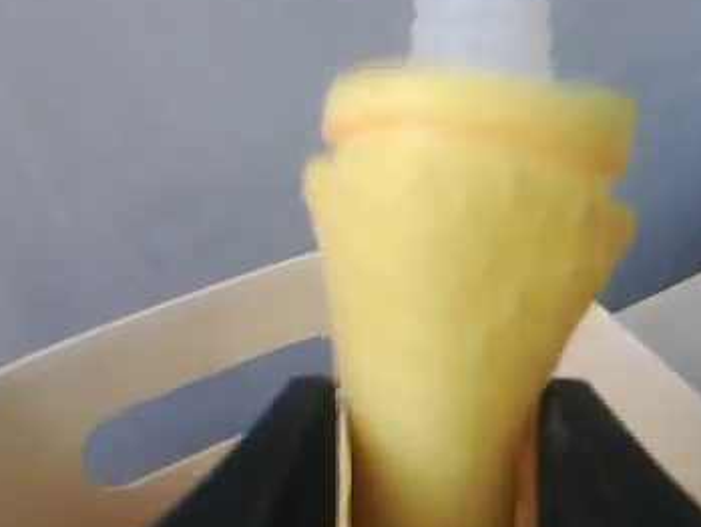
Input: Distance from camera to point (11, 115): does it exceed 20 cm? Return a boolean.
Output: true
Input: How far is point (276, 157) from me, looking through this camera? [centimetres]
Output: 46.0 cm
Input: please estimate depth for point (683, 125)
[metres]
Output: 0.571 m
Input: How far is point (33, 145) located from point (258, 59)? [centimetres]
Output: 9.8 cm
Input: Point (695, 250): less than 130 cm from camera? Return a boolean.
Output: true
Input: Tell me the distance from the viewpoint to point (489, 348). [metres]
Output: 0.105 m
